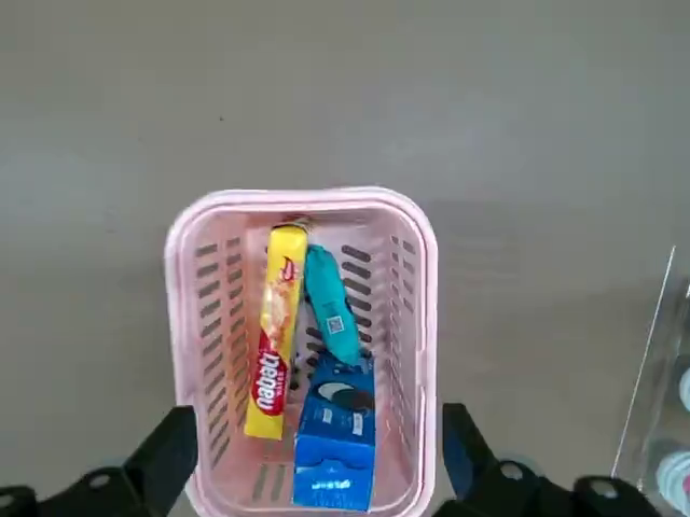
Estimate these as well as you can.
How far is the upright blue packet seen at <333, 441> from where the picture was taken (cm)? 29.7 cm
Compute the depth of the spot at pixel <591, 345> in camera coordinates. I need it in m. 0.466 m
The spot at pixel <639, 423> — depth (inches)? 18.8 in
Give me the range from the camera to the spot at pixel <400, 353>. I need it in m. 0.395 m
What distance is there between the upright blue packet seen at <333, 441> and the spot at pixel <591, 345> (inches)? 13.1 in
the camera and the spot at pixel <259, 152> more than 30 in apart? No
